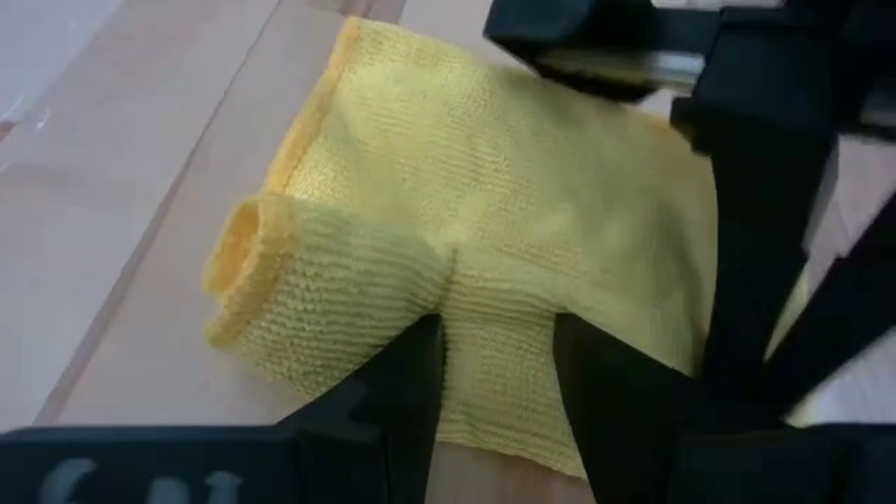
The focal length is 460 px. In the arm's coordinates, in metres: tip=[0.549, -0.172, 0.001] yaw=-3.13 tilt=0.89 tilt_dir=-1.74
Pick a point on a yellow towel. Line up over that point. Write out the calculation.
Yellow towel: pixel (494, 301)
Spot straight below the gripper: (493, 335)
Error right in the image ≈ -0.002 m
Error up in the image ≈ 0.005 m
Image right, in the arm's axes = (cos(yaw), sin(yaw)) = (cos(-3.13), sin(-3.13)) = (-1.000, -0.012)
Image up, in the arm's axes = (-sin(yaw), cos(yaw)) = (0.012, -1.000)
Move = error right × image right + error up × image up = -0.002 × (-1.000, -0.012) + 0.005 × (0.012, -1.000) = (0.002, -0.005) m
Goal = tip + move = (0.549, -0.172) + (0.002, -0.005) = (0.551, -0.177) m
Length of the move = √(0.002² + (-0.005)²) = 0.005 m
Lined up to begin with (within 0.02 m)? 0.005 < 0.02, so yes
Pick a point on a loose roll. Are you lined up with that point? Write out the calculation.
Loose roll: pixel (280, 275)
Spot straight below the gripper: (493, 335)
Error right in the image ≈ -0.048 m
Error up in the image ≈ 0.003 m
Image right, in the arm's axes = (cos(yaw), sin(yaw)) = (cos(-3.13), sin(-3.13)) = (-1.000, -0.012)
Image up, in the arm's axes = (-sin(yaw), cos(yaw)) = (0.012, -1.000)
Move = error right × image right + error up × image up = -0.048 × (-1.000, -0.012) + 0.003 × (0.012, -1.000) = (0.048, -0.002) m
Goal = tip + move = (0.549, -0.172) + (0.048, -0.002) = (0.597, -0.174) m
Length of the move = √(0.048² + (-0.002)²) = 0.048 m
Lined up (within 0.02 m)? 0.048 ≥ 0.02, so no
